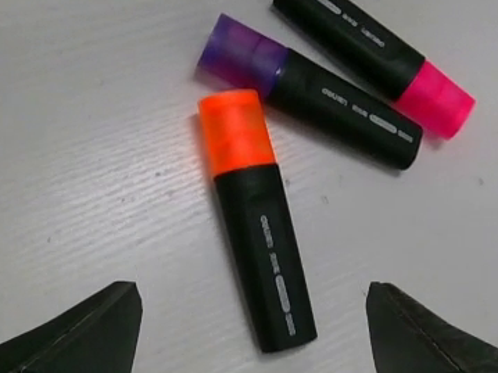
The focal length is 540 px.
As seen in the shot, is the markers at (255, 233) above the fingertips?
yes
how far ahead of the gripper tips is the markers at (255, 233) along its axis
5.1 cm
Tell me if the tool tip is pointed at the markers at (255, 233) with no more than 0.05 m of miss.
yes
